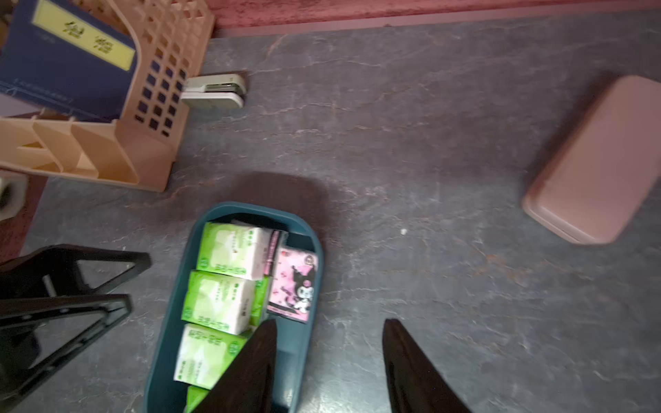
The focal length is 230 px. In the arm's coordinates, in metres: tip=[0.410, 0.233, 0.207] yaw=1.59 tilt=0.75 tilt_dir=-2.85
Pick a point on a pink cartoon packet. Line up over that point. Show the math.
Pink cartoon packet: at (297, 263)
Where the gripper would land: (366, 290)
Error right in the image ≈ -0.076 m
Error up in the image ≈ 0.028 m
Image right, in the arm's axes = (cos(yaw), sin(yaw)) = (cos(1.59), sin(1.59)) = (-0.019, 1.000)
Image up, in the arm's axes = (-sin(yaw), cos(yaw)) = (-1.000, -0.019)
Move = error right × image right + error up × image up = -0.076 × (-0.019, 1.000) + 0.028 × (-1.000, -0.019) = (-0.027, -0.077) m
Target = tip + move = (0.410, 0.233) + (-0.027, -0.077) = (0.383, 0.156) m
Length of the move = √((-0.027)² + (-0.077)²) = 0.082 m
Lined up already (within 0.02 m)? 0.082 ≥ 0.02, so no
